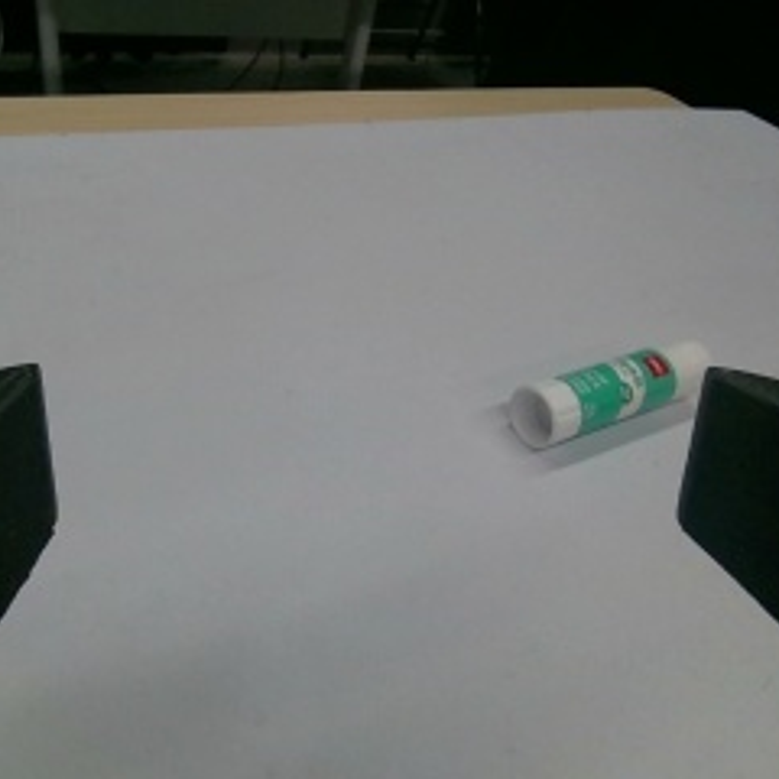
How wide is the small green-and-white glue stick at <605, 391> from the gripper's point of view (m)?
0.025 meters
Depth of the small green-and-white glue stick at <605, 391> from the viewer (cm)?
28.0 centimeters
